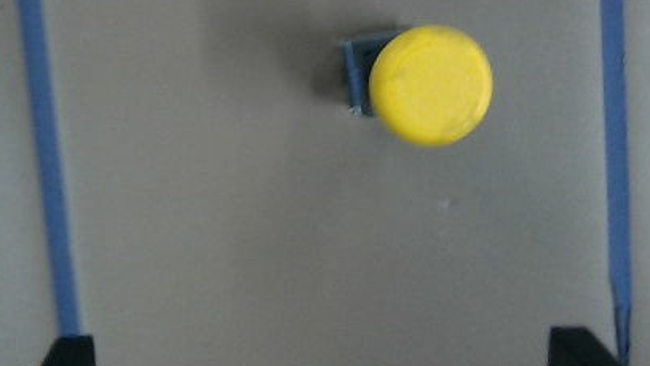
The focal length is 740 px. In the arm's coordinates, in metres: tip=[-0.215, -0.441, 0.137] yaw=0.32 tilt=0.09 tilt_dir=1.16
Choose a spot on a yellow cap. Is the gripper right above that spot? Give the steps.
Yellow cap: at (430, 80)
Going straight down, the gripper lands at: (269, 201)
Offset right in the image: about 0.046 m
Offset up in the image: about 0.053 m
Image right, in the arm's axes = (cos(yaw), sin(yaw)) = (cos(0.32), sin(0.32)) = (0.949, 0.315)
Image up, in the arm's axes = (-sin(yaw), cos(yaw)) = (-0.315, 0.949)
Move = offset right * image right + offset up * image up = 0.046 * (0.949, 0.315) + 0.053 * (-0.315, 0.949) = (0.027, 0.065) m
Goal = tip + move = (-0.215, -0.441) + (0.027, 0.065) = (-0.188, -0.376) m
Length of the move = sqrt(0.027^2 + 0.065^2) = 0.070 m
Lined up (within 0.02 m)? 0.070 >= 0.02, so no
